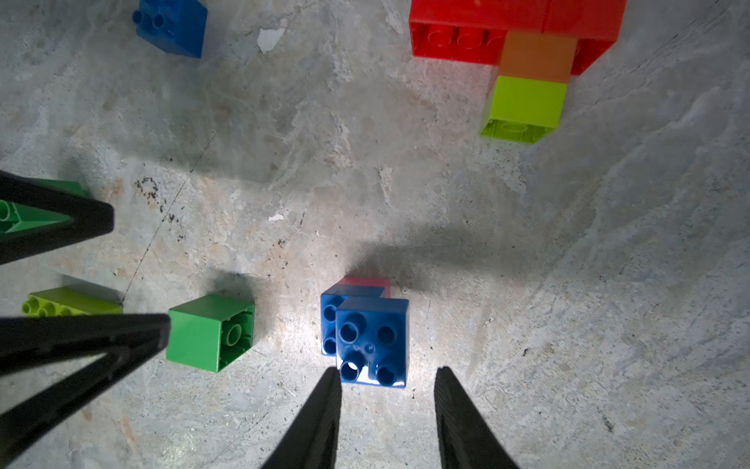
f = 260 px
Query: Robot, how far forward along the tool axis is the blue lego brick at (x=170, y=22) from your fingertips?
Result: About 14.4 cm
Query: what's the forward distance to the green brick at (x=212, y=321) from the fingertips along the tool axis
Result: About 5.8 cm
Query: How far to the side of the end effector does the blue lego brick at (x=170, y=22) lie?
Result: Left 13.9 cm
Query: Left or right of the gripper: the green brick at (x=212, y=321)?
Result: Left
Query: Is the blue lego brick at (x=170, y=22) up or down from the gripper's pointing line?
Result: Up
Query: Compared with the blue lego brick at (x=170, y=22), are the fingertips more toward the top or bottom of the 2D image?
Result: Bottom
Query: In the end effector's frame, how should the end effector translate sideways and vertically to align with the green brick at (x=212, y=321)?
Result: Left 10.5 cm, then down 3.0 cm
